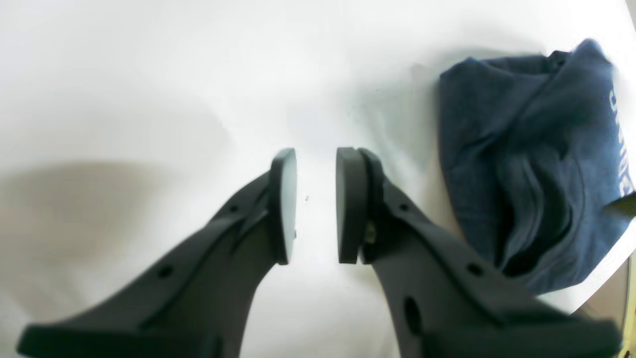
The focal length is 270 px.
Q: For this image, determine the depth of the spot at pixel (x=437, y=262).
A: 0.064 m
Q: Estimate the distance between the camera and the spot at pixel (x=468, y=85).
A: 0.219 m
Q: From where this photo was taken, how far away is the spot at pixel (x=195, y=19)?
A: 0.154 m
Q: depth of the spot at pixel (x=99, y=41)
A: 0.135 m
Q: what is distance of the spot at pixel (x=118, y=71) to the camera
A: 0.138 m
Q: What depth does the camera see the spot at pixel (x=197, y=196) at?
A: 0.153 m
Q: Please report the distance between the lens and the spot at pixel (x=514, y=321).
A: 0.048 m
